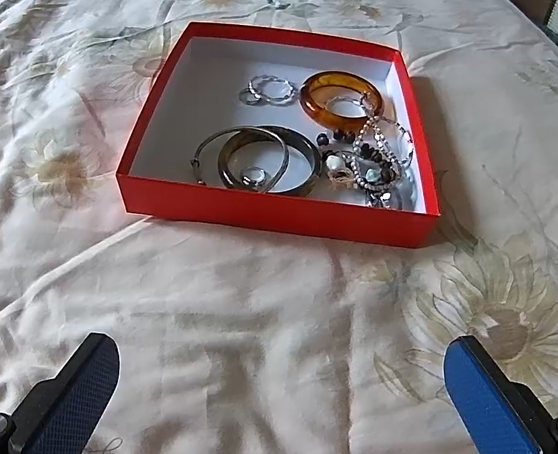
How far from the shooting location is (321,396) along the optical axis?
205 millimetres

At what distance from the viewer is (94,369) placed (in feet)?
0.305

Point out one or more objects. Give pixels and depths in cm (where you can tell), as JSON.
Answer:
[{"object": "amber bangle", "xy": [342, 98]}, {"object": "red box", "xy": [271, 208], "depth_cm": 25.0}, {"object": "beaded bracelets", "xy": [375, 166]}, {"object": "bed", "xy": [203, 369], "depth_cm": 20.7}]

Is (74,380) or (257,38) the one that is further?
(257,38)

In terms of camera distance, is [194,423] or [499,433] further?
[194,423]

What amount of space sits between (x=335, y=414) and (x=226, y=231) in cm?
13.0

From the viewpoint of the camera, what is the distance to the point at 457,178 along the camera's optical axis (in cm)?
30.3

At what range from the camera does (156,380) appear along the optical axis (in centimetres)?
20.1

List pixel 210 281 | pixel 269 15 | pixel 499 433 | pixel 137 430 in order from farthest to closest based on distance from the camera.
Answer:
pixel 269 15 → pixel 210 281 → pixel 137 430 → pixel 499 433

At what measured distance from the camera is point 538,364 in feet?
0.701

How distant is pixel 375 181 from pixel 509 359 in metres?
0.155

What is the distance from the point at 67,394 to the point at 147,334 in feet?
0.469

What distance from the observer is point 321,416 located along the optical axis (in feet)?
0.648

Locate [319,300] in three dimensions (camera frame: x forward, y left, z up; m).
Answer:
(0.239, -0.023, -0.043)

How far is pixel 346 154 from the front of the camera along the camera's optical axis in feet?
1.040

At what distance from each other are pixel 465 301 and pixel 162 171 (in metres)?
0.226

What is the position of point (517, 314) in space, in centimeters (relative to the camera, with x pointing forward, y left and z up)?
(23.6, -15.6, -5.8)

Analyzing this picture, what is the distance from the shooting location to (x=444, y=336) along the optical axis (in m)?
0.230
